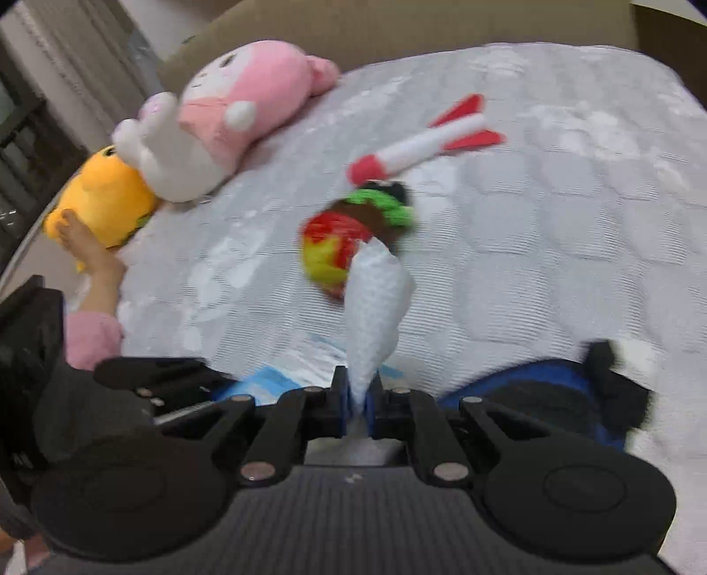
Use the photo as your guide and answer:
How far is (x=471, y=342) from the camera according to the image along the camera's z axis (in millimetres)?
212

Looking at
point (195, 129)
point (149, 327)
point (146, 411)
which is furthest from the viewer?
point (195, 129)

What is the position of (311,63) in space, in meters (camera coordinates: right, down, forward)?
(-0.086, -0.477, 0.546)

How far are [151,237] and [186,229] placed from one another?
0.147m

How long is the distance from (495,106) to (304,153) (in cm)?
29.4

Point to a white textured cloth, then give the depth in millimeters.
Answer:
[374, 305], 108 millimeters

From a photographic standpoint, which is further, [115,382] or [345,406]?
[115,382]

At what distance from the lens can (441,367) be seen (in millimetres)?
212

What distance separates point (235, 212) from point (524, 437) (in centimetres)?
47.0

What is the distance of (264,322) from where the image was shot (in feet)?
0.990

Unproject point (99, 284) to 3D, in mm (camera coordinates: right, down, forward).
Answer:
(-477, -25, 482)

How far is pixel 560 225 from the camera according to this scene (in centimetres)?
22.8

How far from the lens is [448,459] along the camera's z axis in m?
0.059

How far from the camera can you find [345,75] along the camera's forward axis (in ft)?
2.217

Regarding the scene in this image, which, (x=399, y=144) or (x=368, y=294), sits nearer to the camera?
(x=368, y=294)

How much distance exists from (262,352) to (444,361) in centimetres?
15.8

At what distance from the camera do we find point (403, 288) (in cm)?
10.9

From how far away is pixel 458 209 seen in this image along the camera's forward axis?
0.282 metres
